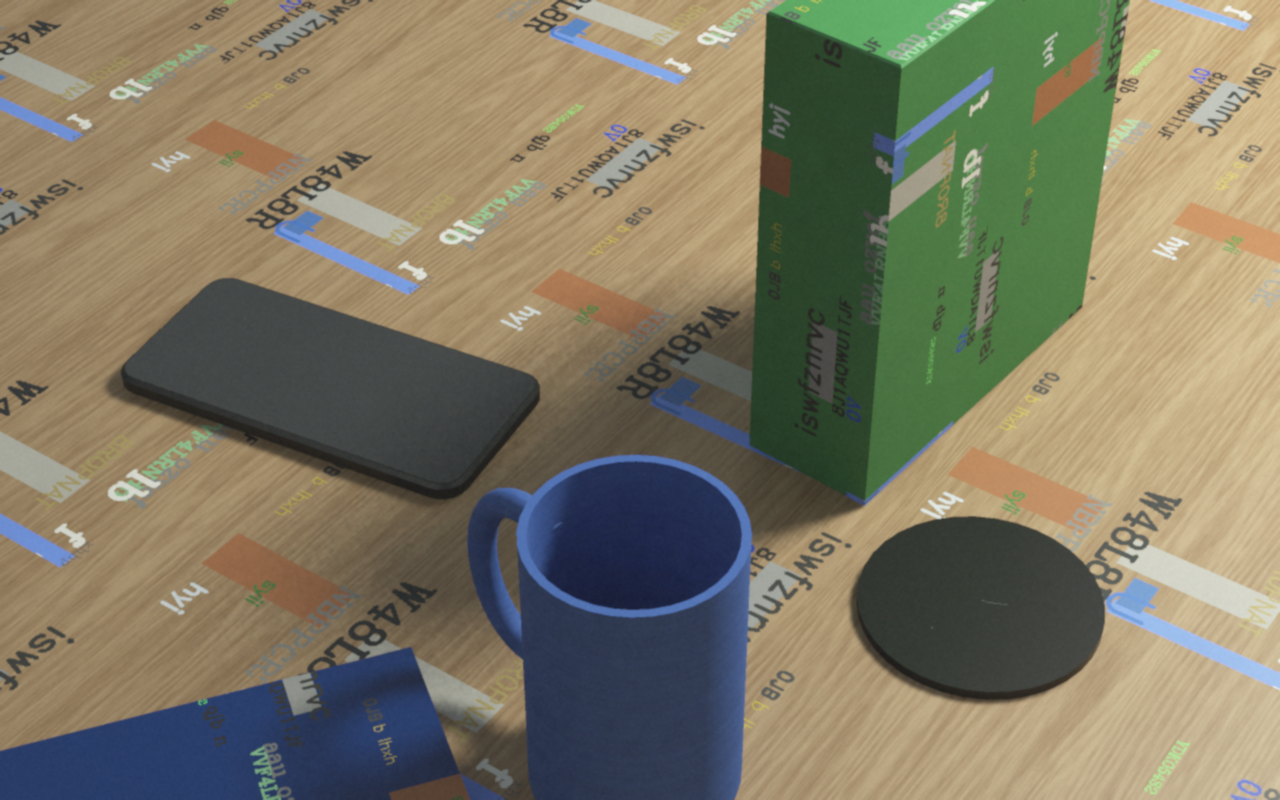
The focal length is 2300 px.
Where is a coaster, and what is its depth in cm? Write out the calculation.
Pixel: (980, 607)
Opposite edges: (857, 594), (1104, 621)
Span in the image = sqrt((1104 - 857)^2 + (621 - 594)^2) = 248 px
True span ≈ 8.8 cm
Depth = focal length * true span / span in the image = 2300 * 8.8 / 248 = 81.6 cm
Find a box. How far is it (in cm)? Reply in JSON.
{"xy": [918, 215], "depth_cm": 80.2}
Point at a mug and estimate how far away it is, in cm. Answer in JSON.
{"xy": [621, 667], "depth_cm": 69.0}
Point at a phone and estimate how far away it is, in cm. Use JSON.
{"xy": [334, 387], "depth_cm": 91.3}
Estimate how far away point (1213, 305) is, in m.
0.966
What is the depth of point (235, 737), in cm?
76.7
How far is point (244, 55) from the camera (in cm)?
111.8
